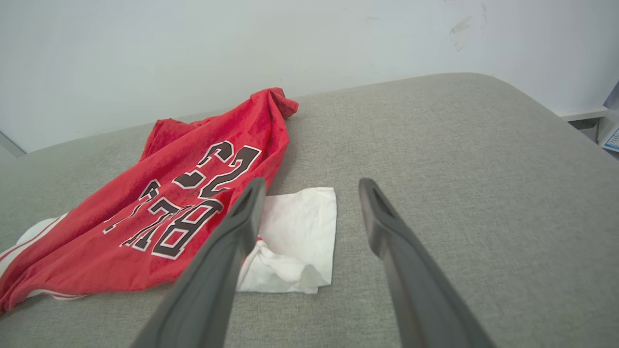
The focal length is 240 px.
Seen from the camera, the grey fabric-covered worktop at (459, 169) lies at a depth of 24.3 cm.
Comparing how far the point at (91, 60) and the point at (81, 217) are from the camera, the farther is the point at (91, 60).
Looking through the camera, the scuff at (457, 26) is about 52.6 cm away.
The Euclidean distance from the grey fabric-covered worktop at (459, 169) to the plain white wall at (193, 48) measures 60.8 cm.
Along the camera's viewing axis, the plain white wall at (193, 48) is 55.6 cm out.
Seen from the camera, the point at (91, 175) lies further off than the point at (288, 292) by about 16.5 cm.
The distance between the camera and the point at (484, 233) comes out to 19.4 cm.
